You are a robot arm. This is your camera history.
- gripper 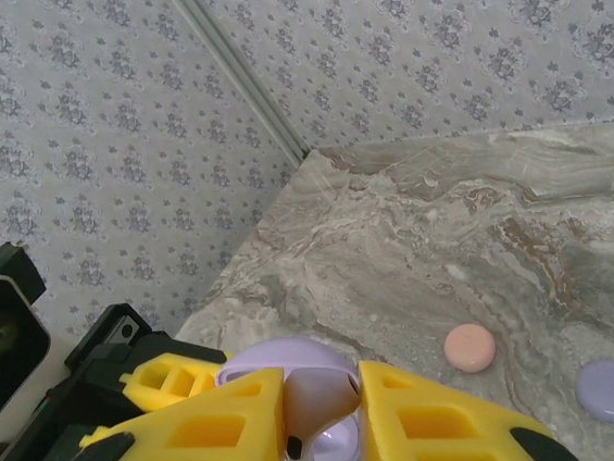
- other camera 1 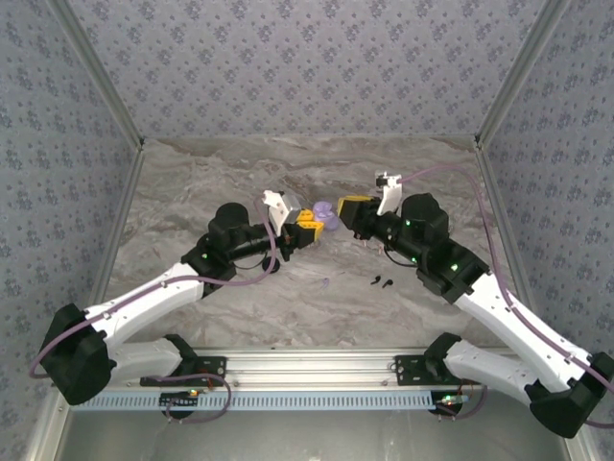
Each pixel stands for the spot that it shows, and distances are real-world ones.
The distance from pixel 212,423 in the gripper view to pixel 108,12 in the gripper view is 79.4 cm.
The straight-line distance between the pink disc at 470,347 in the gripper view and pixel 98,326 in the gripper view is 34.4 cm.
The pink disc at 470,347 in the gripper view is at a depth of 41.4 cm.
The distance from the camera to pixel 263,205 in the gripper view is 93.5 cm.
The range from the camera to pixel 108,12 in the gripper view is 69.1 cm.
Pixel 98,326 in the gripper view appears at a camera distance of 19.4 cm.
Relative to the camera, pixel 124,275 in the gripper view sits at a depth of 74.0 cm.
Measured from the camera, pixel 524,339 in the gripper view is 40.8 cm away.
